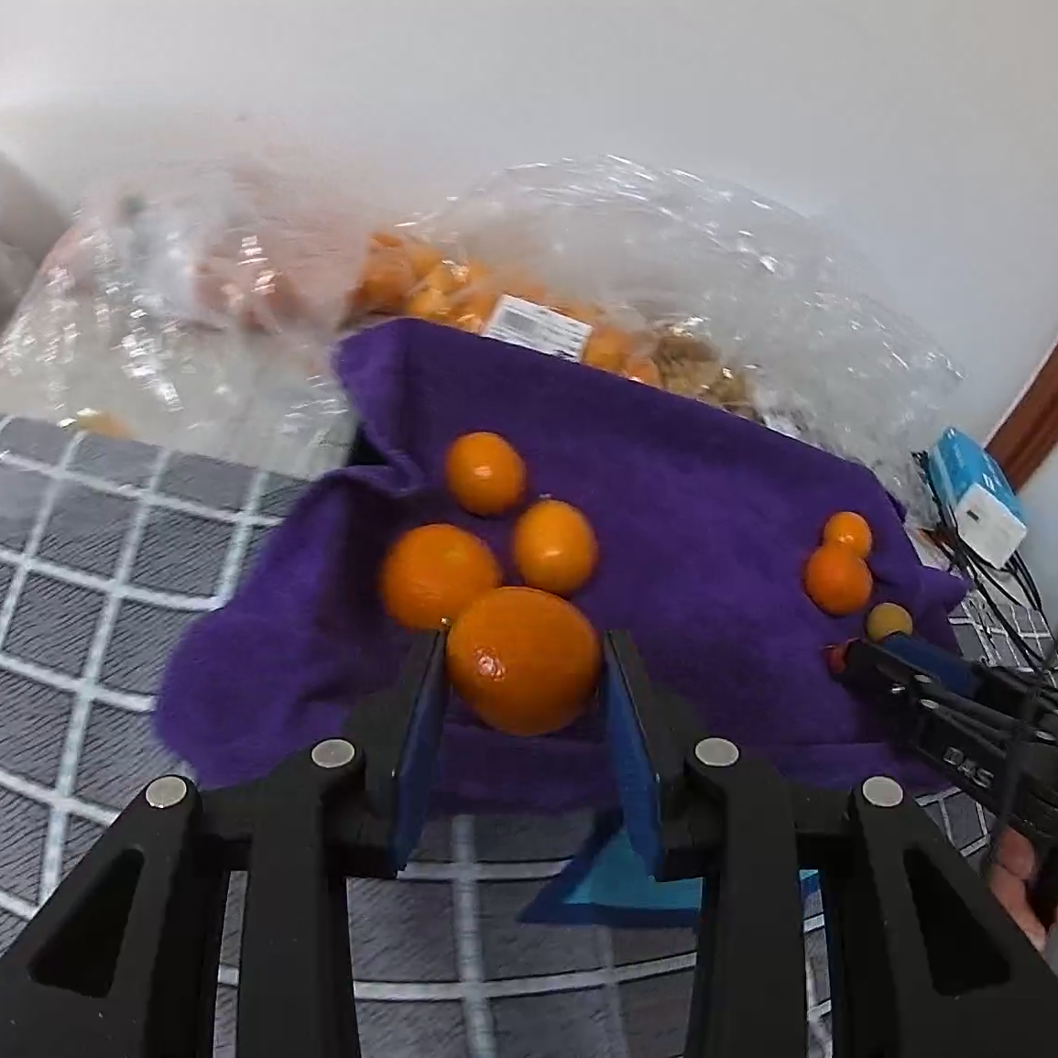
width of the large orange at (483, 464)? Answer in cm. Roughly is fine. Probably around 3 cm.
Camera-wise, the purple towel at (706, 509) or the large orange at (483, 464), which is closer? The large orange.
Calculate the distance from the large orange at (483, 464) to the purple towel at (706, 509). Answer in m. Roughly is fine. Just about 0.14 m.
